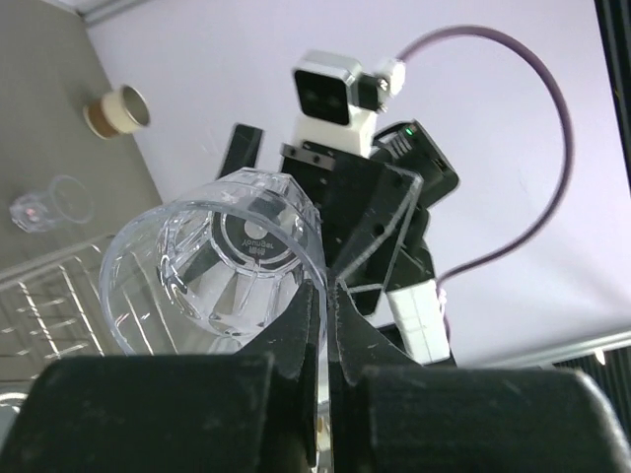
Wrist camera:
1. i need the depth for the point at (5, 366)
41.4cm.
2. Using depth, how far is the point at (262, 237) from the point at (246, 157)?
9.5cm.
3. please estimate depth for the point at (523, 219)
81.7cm.
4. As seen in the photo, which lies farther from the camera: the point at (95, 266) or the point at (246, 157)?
The point at (95, 266).
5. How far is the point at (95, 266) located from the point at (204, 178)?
34.5cm.
